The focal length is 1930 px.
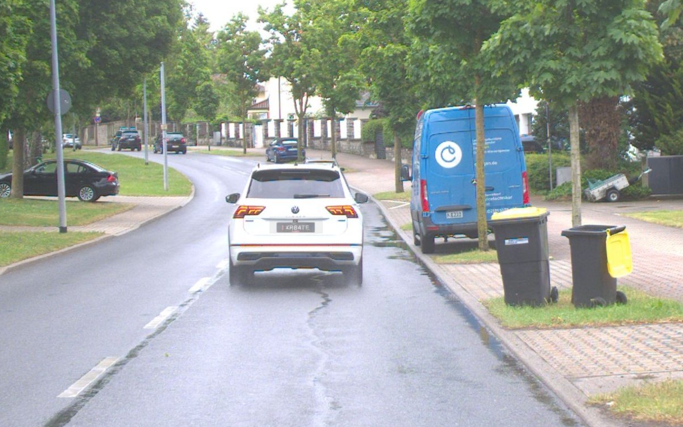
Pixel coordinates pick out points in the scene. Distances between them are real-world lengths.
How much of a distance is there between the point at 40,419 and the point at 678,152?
5791cm

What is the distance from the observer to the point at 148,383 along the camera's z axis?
1440cm

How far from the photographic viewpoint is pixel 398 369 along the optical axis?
15554mm

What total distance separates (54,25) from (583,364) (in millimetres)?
35912

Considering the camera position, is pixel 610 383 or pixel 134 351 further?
pixel 134 351

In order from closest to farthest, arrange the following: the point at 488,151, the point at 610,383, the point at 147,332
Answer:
the point at 610,383, the point at 147,332, the point at 488,151

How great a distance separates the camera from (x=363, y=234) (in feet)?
82.0

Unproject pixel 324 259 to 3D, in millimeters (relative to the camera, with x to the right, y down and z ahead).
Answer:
(-213, 585, 24856)

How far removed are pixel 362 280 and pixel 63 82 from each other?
2932cm

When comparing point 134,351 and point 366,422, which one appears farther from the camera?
point 134,351

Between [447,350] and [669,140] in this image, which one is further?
[669,140]

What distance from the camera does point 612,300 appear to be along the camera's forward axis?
1987cm

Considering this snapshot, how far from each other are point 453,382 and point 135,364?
282 cm

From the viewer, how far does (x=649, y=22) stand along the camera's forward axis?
20.2 meters

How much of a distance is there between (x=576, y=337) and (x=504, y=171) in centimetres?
1657

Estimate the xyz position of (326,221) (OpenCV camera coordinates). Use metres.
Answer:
(-0.19, 0.10, 24.90)

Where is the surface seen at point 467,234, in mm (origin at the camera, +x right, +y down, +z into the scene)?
(2248, 365, 34282)

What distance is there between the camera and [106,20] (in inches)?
2059

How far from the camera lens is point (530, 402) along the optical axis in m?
13.4

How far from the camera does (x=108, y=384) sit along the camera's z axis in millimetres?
14339

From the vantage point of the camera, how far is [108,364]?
51.5ft

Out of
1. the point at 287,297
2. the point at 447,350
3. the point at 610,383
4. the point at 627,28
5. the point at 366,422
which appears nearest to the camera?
the point at 366,422

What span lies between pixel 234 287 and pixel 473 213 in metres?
9.18
